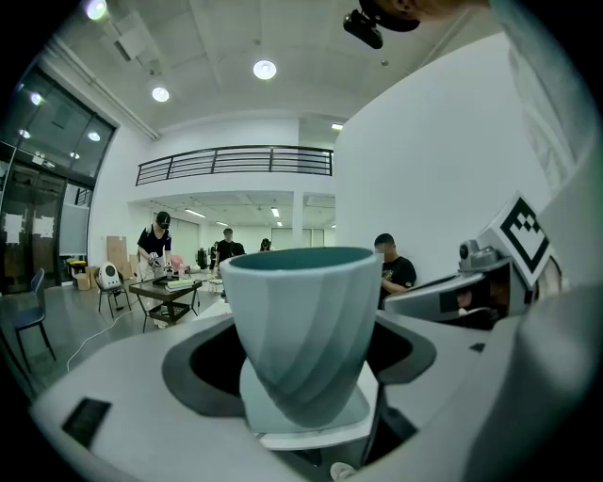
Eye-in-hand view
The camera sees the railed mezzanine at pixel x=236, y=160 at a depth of 3.2m.
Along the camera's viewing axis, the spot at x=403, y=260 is 1.0m out.
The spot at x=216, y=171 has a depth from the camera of 3.1m.
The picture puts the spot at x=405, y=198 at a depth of 1.1m.
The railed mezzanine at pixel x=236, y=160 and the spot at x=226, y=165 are 0.3m apart.
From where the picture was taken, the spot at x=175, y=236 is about 4.9m away.
